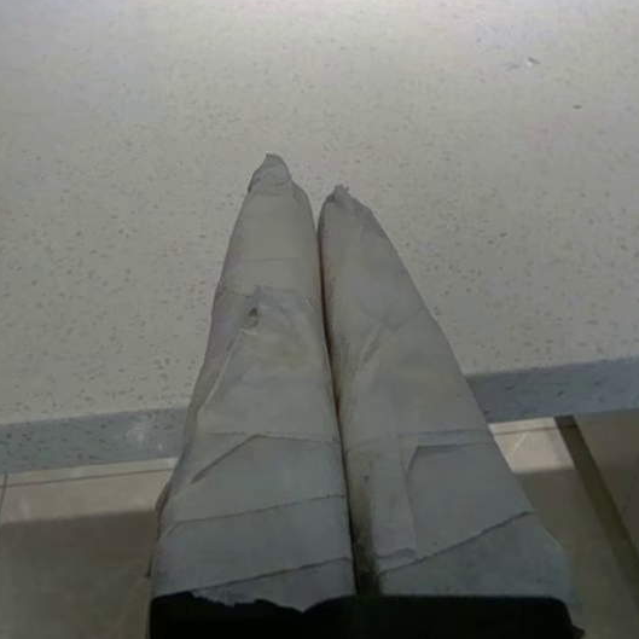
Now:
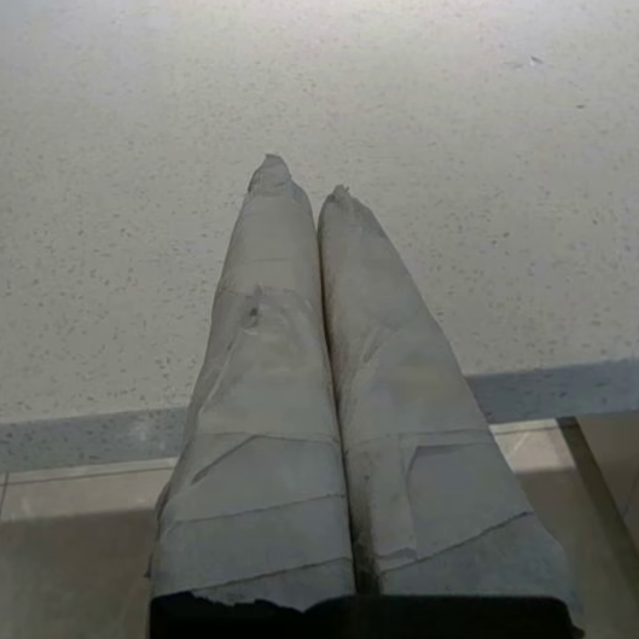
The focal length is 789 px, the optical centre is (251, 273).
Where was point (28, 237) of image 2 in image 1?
[26, 238]
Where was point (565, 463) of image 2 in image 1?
[564, 462]
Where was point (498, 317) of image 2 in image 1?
[495, 316]
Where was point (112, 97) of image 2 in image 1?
[110, 98]
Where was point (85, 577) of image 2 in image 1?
[84, 579]
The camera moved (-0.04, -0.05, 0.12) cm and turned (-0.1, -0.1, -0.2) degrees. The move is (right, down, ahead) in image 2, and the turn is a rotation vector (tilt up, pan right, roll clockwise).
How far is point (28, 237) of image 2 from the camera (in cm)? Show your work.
Match in image 1: (26, 238)
Lens distortion: small
Corrected for the turn = (26, 238) rotated by (0.1, 0.1, 0.2) degrees = (28, 236)
Shift in y = 236 - 237 = -1 px, too small to triangulate
Depth ≈ 48.4 cm
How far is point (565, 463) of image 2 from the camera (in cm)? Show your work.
Match in image 1: (564, 462)
Lens distortion: small
Corrected for the turn = (564, 462) rotated by (0.1, 0.1, 0.2) degrees = (565, 462)
Shift in y = 462 - 463 = -1 px, too small to triangulate
Depth ≈ 130.2 cm
